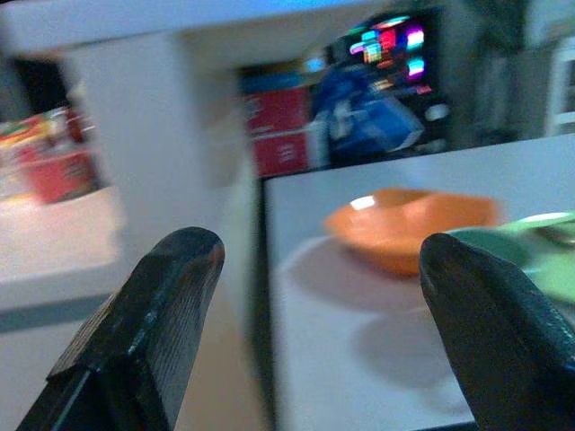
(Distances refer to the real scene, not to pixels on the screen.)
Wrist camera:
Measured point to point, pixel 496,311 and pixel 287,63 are 91.2 cm apart.
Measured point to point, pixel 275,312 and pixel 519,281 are 35.1 cm apart.
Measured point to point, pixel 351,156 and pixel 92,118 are 74.6 cm apart.
